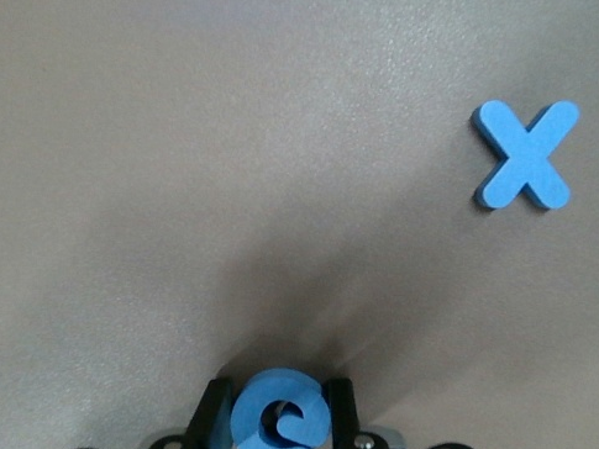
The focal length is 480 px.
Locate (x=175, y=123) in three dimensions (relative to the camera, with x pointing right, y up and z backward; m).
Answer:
(-0.039, 0.031, -0.151)

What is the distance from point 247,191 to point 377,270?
0.048 meters

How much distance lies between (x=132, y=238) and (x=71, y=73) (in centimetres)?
5.5

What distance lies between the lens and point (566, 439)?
152 mm

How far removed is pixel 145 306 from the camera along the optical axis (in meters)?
0.156

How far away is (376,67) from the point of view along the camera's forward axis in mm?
145

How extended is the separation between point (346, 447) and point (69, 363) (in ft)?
0.326

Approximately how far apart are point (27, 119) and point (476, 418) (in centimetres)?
17.4

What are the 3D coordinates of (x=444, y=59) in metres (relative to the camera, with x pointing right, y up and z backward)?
(0.044, 0.050, -0.144)

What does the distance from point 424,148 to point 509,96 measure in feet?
0.099

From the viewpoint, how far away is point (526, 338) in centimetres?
15.0

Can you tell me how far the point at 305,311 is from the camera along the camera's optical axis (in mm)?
153

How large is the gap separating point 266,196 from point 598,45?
4.37 inches

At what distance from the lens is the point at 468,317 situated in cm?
15.1

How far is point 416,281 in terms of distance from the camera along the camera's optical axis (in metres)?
0.151

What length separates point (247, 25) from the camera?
0.481ft

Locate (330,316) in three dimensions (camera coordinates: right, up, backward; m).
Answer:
(0.010, -0.030, -0.153)

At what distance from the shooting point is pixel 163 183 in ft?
0.500
